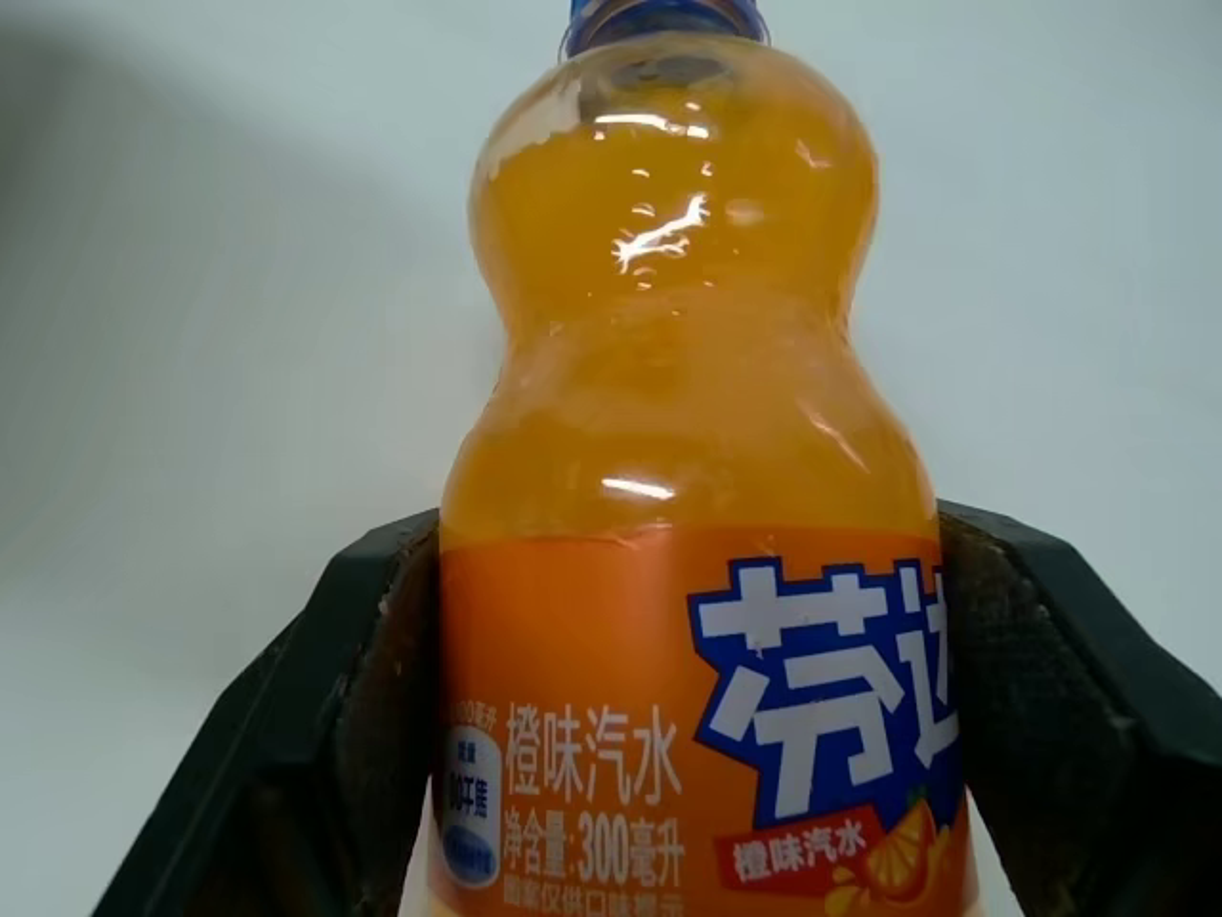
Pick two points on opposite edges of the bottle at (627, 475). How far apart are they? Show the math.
Real span: about 5.2 cm
Opposite edges: (451, 475), (925, 475)
Span in the image = 925 - 451 = 474 px
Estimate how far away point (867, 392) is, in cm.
8.5
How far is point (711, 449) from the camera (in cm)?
7.2
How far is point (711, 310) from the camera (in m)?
0.082
